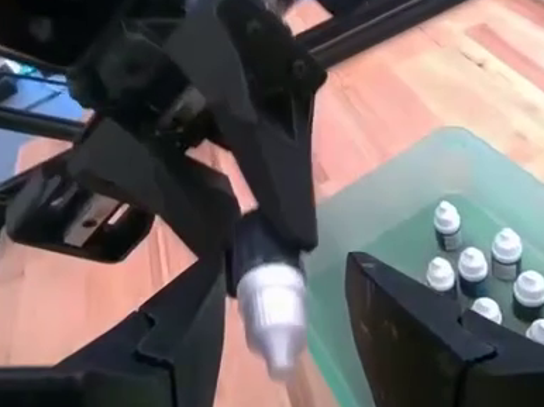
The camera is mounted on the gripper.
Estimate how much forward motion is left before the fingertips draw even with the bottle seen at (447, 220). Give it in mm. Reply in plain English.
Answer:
210 mm in the pointing direction.
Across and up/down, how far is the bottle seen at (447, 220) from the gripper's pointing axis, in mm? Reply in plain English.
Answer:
Move 135 mm right and 81 mm down.
